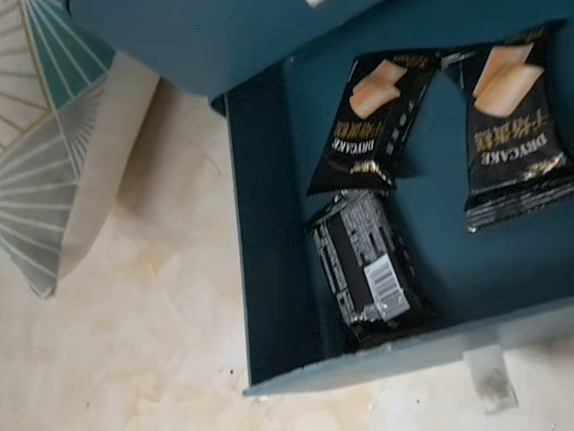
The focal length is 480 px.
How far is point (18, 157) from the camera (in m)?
0.28
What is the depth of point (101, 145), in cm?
30.8
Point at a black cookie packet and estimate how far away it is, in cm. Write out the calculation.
Position in the image: (389, 76)
Opposite edges: (349, 189), (401, 50)
Apparent size = sqrt((401 - 349)^2 + (189 - 50)^2) = 148 px
Real size ≈ 7.5 cm
Distance = focal length * real size / apparent size = 480 * 7.5 / 148 = 24.3 cm
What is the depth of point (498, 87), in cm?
21.3
